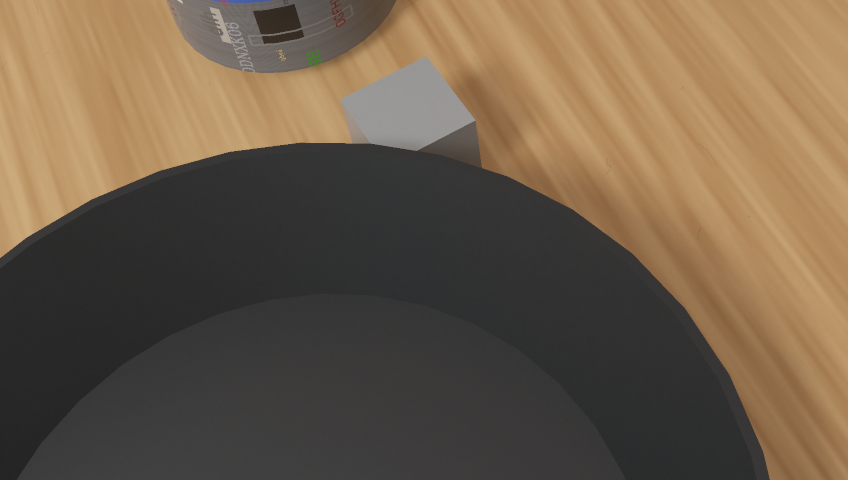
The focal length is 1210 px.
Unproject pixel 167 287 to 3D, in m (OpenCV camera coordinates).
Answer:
(-0.077, 0.014, 0.361)

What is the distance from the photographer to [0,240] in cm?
40.0

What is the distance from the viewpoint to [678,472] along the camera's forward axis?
12.07 inches

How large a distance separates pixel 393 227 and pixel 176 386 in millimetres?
80

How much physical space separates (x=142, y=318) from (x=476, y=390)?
103 mm

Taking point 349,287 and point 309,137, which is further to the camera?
point 309,137

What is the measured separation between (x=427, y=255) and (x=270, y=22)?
0.329 feet

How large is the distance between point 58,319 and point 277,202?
72 millimetres

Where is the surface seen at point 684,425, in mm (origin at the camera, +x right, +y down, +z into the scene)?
(66, 47, 305)

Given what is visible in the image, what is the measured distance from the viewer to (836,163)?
377 mm

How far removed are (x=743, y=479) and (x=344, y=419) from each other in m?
0.116

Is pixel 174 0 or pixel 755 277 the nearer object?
pixel 755 277

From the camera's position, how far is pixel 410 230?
0.352 metres

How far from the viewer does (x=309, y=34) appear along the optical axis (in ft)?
1.324

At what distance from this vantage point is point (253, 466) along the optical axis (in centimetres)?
34.1

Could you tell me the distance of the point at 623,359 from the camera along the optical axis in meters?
0.322

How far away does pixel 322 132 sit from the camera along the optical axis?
40.8 centimetres

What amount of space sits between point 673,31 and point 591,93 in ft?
0.126

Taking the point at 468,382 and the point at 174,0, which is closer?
the point at 468,382

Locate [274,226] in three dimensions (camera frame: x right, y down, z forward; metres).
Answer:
(-0.044, -0.004, 0.359)

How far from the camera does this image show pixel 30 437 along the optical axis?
1.151ft
